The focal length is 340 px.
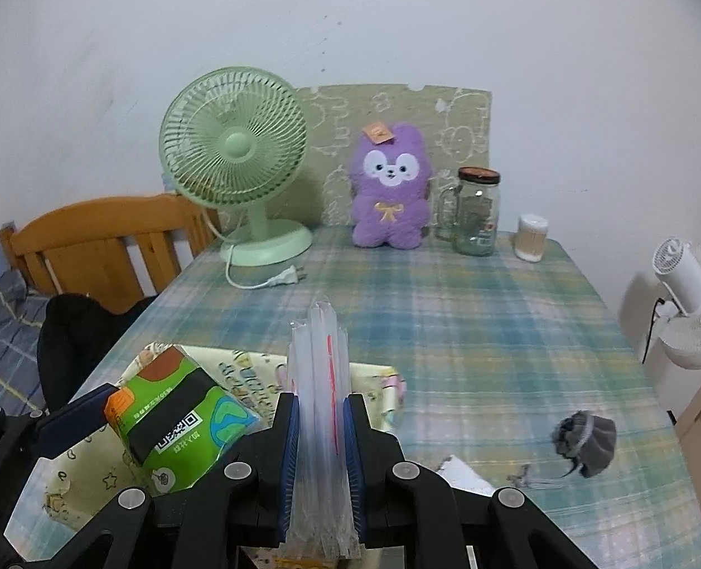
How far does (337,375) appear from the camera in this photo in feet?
0.444

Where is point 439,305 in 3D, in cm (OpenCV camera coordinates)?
(11.6, 2.5, 43.9)

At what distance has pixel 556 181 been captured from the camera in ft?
1.894

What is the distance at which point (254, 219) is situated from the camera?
579 mm

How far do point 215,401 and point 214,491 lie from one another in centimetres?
7.1

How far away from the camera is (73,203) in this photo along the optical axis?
2.300 feet

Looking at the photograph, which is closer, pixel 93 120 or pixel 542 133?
pixel 542 133

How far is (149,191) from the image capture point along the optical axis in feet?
2.226

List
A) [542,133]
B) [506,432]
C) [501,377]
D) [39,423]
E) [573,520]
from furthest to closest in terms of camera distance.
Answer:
[542,133] > [501,377] > [506,432] > [573,520] > [39,423]

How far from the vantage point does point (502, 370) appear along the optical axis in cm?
33.3

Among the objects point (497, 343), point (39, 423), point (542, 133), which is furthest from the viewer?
point (542, 133)

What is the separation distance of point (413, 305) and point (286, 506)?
0.386 metres

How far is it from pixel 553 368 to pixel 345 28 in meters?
0.612

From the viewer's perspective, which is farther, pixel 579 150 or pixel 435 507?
pixel 579 150

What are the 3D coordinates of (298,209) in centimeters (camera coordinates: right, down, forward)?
(-10.4, -15.4, 68.3)

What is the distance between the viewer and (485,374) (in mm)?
331

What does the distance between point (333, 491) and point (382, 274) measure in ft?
1.370

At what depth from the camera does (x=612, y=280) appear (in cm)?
65.3

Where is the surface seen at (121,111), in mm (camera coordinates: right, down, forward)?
(-499, -411, 578)

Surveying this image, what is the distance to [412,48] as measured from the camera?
1.630ft

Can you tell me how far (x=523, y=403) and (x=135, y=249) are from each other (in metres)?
0.877

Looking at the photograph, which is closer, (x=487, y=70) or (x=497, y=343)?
(x=497, y=343)

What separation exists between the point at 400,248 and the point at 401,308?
0.176m
